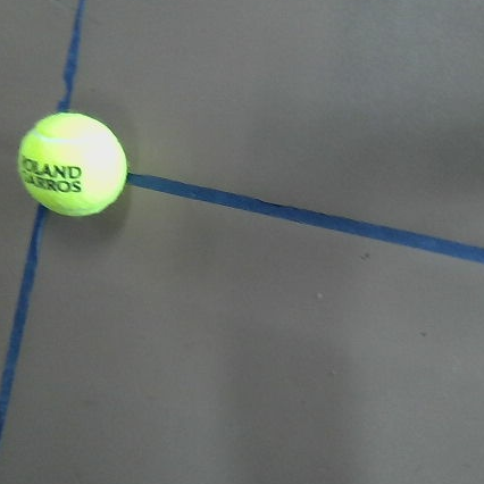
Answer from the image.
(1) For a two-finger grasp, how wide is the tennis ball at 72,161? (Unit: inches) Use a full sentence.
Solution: The width of the tennis ball at 72,161 is 2.7 inches.
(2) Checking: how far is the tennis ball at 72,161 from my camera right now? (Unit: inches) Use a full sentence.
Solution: Seen from the camera, the tennis ball at 72,161 lies at a depth of 13.0 inches.
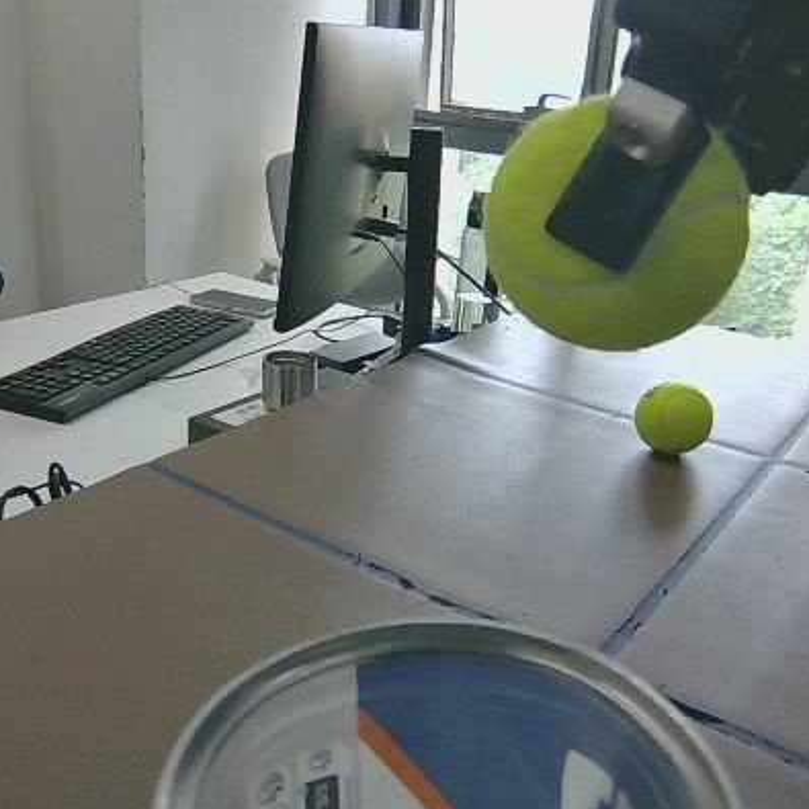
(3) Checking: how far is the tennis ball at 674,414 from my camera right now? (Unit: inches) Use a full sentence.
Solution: Seen from the camera, the tennis ball at 674,414 lies at a depth of 33.2 inches.
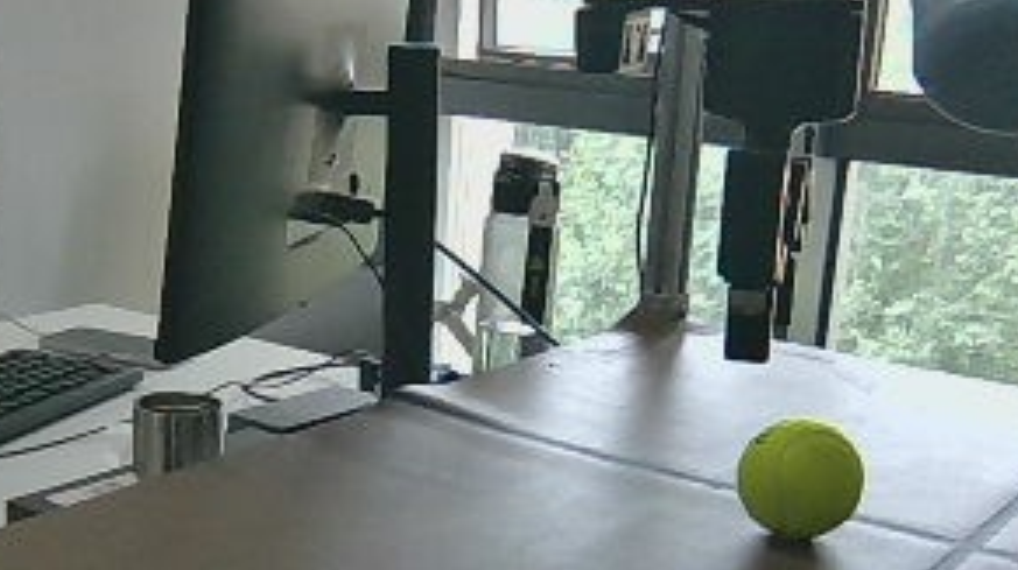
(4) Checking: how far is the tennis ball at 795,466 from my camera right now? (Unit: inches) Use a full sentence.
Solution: Seen from the camera, the tennis ball at 795,466 lies at a depth of 34.5 inches.
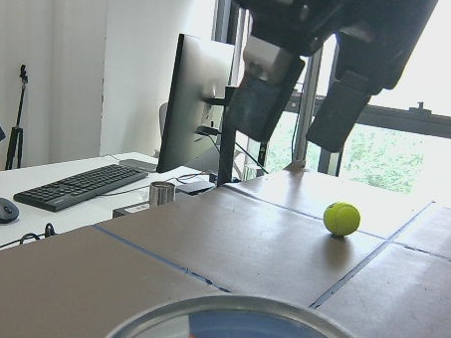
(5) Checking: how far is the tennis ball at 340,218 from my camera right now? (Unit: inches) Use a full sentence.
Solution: Seen from the camera, the tennis ball at 340,218 lies at a depth of 34.1 inches.
